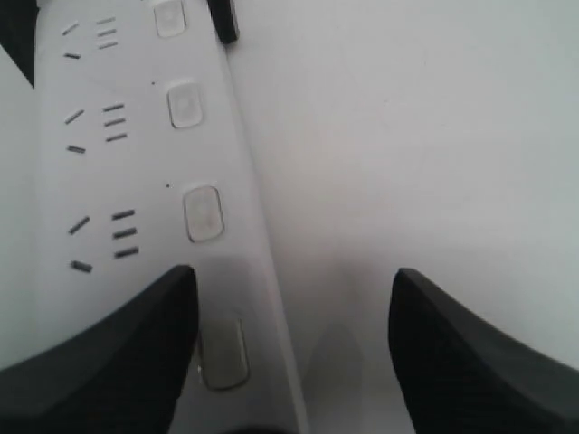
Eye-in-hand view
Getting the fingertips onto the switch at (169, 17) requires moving 0.05 m left, 0.08 m up and 0.09 m forward.
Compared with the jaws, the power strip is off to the left.
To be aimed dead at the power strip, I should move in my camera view up.
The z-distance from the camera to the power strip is 0.15 m.
